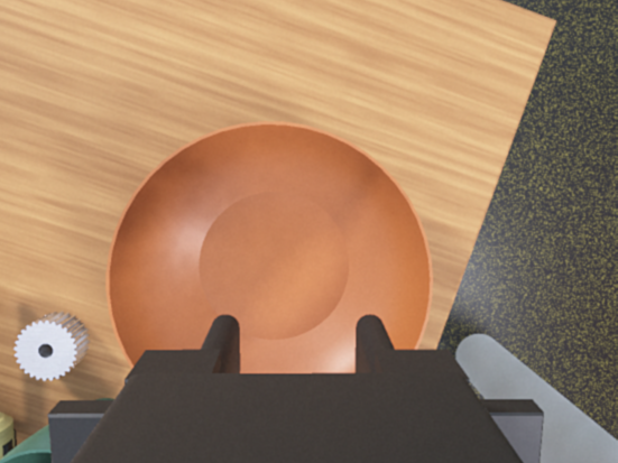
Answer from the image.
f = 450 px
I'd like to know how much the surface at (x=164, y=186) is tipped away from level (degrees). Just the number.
63
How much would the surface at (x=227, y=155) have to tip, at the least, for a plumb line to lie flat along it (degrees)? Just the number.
41
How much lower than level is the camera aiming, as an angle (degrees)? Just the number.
82
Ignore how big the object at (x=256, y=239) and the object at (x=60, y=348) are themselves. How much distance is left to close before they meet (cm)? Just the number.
3.8
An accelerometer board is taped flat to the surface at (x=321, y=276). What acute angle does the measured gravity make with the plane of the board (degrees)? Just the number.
90
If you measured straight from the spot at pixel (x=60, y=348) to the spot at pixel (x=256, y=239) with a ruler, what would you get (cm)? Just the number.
10.3
